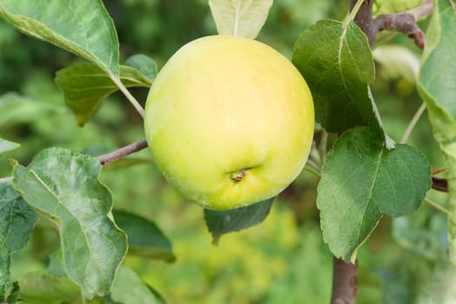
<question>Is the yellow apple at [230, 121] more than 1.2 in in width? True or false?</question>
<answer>true</answer>
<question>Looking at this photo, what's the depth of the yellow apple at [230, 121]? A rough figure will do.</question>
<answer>Close to 16 in.</answer>
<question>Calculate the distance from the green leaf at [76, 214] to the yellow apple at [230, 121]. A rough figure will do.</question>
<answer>Looks like 3 in.</answer>
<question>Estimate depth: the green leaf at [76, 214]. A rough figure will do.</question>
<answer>It's roughly 16 in from the lens.</answer>
